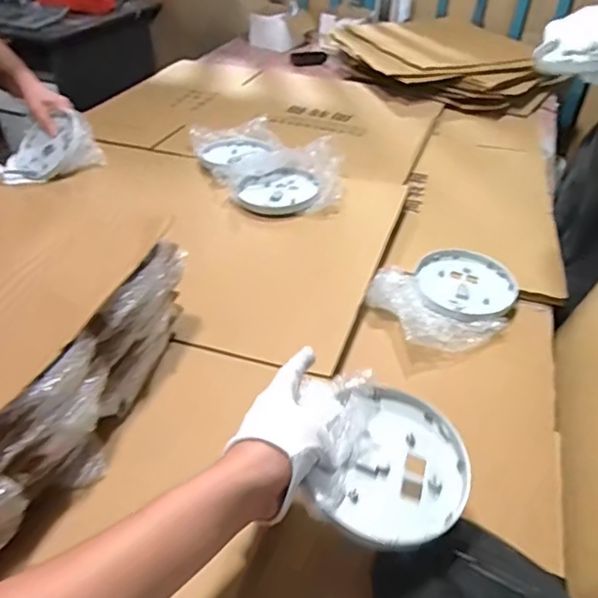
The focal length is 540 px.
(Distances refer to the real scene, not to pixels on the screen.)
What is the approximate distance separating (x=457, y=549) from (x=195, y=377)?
0.321 metres

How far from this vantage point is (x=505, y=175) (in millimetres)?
1013

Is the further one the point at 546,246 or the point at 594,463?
the point at 546,246

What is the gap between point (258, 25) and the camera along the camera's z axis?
5.125ft

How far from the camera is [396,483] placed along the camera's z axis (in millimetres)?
440

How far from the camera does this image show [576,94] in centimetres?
159.8

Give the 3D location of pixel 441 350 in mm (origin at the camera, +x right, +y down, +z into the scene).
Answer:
(175, 64, 665)

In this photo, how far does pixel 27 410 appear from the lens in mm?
425

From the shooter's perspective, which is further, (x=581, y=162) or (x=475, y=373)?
(x=581, y=162)

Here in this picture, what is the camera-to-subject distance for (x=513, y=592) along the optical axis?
40.4 cm

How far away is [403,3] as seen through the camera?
1586 millimetres

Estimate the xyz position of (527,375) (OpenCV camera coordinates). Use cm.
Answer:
(27.3, 9.1, 64.7)

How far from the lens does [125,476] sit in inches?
20.26

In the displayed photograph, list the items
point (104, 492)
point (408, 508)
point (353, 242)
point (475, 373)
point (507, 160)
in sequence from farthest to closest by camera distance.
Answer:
point (507, 160), point (353, 242), point (475, 373), point (104, 492), point (408, 508)

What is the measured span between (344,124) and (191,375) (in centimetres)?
73.5

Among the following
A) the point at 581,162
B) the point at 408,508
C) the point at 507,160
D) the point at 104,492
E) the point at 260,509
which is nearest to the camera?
the point at 260,509

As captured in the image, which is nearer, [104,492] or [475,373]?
[104,492]

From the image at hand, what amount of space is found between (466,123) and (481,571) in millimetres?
1000

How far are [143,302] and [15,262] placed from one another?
0.128 metres

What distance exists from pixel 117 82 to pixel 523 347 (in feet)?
5.110

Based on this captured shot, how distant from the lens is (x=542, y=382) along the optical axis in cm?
64.0

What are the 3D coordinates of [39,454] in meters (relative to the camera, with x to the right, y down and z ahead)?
(-0.215, 0.129, 0.449)

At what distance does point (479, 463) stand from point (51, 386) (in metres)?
0.412
